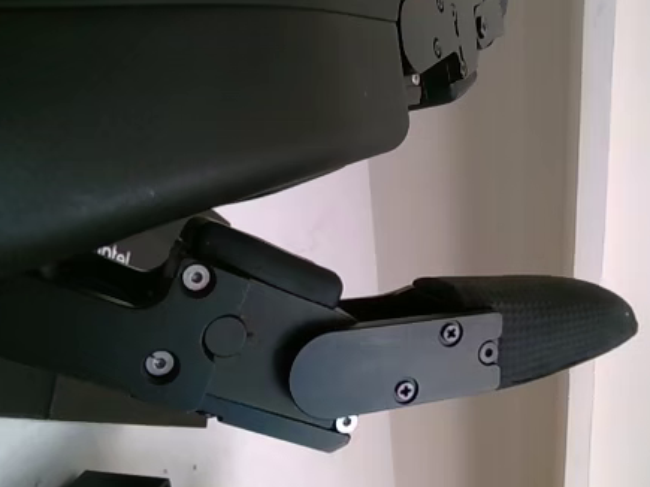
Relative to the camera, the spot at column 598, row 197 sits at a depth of 21.6 in.
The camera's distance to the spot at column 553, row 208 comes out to 22.9 in.
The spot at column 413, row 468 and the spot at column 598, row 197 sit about 14.5 in from each other.
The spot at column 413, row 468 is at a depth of 26.4 in.
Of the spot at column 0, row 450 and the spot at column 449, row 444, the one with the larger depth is the spot at column 449, row 444.
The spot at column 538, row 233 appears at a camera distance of 23.3 in.
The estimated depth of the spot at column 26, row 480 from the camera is 8.0 in.
